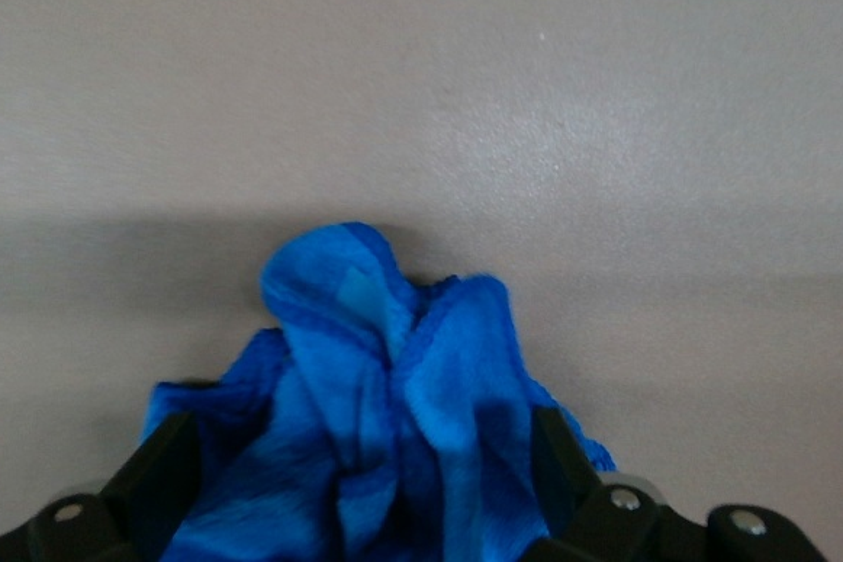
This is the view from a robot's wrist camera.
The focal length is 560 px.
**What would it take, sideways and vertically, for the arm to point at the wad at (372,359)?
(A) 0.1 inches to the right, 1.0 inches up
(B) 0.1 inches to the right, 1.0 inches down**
(A) 0.1 inches to the right, 1.0 inches up

